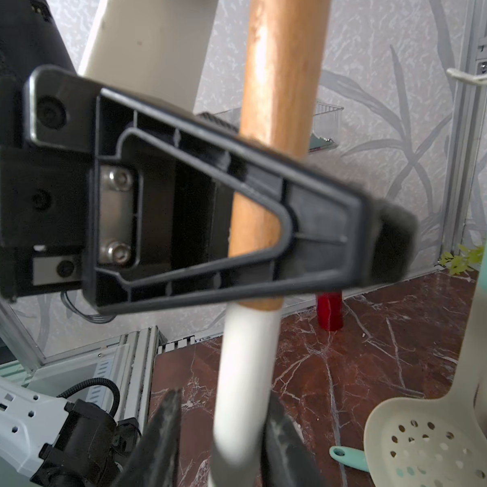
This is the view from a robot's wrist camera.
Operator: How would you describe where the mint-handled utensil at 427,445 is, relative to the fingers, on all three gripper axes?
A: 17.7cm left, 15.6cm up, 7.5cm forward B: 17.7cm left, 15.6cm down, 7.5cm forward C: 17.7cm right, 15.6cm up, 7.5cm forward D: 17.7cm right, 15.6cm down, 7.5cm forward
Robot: D
